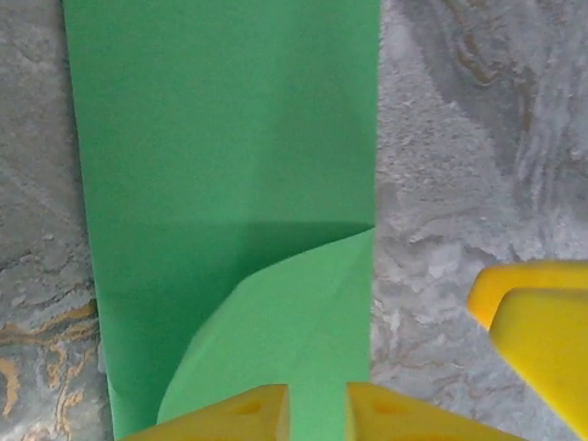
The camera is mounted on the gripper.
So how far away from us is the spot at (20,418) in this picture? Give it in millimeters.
approx. 111 millimeters

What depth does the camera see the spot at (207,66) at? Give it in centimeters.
approx. 12 centimeters

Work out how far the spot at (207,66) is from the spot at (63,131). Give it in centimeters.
approx. 4 centimeters

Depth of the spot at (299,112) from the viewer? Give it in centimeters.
approx. 14 centimeters

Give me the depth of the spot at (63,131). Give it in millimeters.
approx. 107 millimeters

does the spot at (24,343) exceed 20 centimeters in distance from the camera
nope

